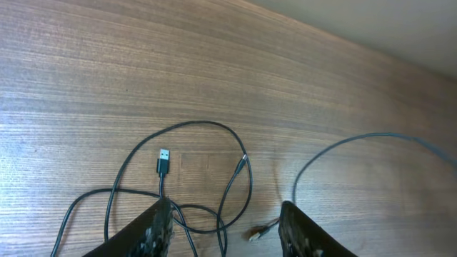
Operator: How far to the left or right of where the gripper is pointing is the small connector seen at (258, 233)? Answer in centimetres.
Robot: 4 right
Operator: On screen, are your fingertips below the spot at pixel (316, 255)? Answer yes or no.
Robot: no
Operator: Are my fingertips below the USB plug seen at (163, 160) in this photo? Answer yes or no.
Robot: yes
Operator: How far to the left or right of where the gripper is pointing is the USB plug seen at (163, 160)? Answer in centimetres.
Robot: 8 left
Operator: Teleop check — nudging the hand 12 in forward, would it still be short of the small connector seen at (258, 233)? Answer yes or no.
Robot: no
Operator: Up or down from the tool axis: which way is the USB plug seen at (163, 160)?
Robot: down
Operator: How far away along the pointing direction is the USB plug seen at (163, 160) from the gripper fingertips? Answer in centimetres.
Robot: 17
